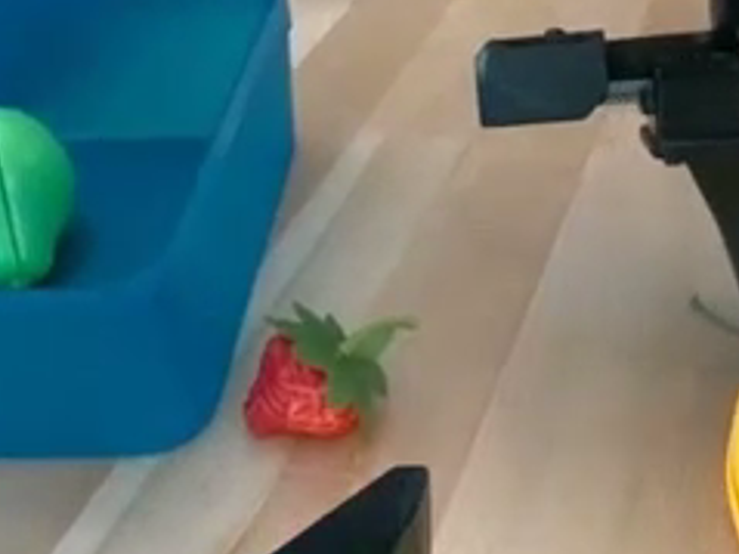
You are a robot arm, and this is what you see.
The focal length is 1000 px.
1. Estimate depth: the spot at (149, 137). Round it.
41 cm.
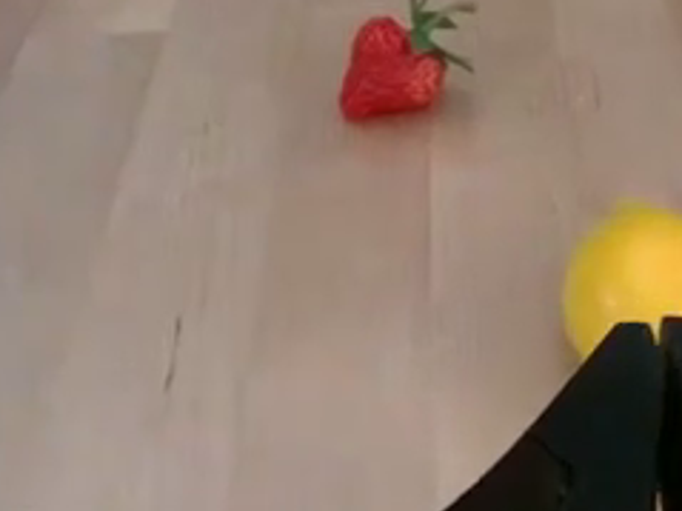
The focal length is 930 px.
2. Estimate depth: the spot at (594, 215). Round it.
27 cm.
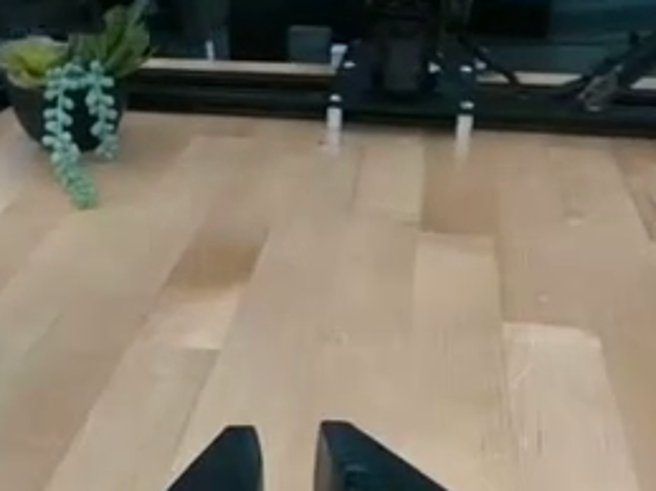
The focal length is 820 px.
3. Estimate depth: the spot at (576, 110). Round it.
71 cm.
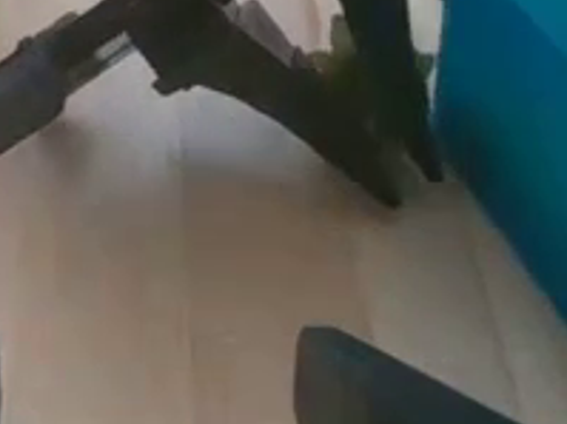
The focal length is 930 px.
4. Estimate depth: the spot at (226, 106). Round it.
31 cm.
